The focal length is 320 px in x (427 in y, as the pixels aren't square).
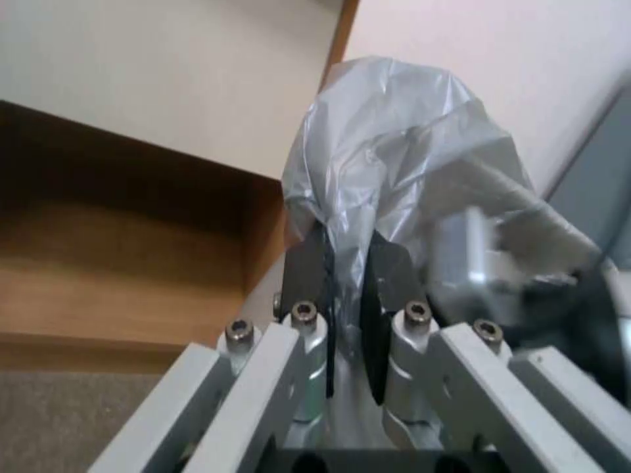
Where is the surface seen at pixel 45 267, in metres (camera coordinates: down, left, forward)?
(0.032, 0.363, 0.427)

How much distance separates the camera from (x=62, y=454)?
1.194ft

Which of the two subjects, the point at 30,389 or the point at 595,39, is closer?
the point at 30,389

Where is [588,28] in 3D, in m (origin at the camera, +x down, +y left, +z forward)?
(-0.330, -0.581, 0.670)

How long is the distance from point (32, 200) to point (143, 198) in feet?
0.507

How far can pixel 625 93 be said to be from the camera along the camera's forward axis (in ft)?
2.497

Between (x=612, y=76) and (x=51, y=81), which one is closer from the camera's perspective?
(x=51, y=81)

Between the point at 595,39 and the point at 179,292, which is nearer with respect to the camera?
the point at 179,292

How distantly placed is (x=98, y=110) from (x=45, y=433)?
0.308m

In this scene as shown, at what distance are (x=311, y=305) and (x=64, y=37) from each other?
0.247 meters

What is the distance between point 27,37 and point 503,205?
31.2 centimetres

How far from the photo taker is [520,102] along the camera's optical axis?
71.5 cm

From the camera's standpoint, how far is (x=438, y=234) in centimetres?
15.9

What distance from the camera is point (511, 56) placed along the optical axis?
2.165ft

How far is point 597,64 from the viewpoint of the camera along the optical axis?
0.712 m

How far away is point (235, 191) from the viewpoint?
67.9cm

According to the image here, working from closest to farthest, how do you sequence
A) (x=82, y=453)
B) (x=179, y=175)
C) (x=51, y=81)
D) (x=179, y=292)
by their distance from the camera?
1. (x=51, y=81)
2. (x=82, y=453)
3. (x=179, y=292)
4. (x=179, y=175)

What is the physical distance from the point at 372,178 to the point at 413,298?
0.044 m

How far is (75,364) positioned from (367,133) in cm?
45.1

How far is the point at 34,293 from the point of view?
1.310ft

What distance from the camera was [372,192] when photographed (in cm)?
12.9

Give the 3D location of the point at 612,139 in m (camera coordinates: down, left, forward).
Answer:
(-0.177, -0.729, 0.773)

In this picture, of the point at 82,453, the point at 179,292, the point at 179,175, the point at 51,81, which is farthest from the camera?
the point at 179,175
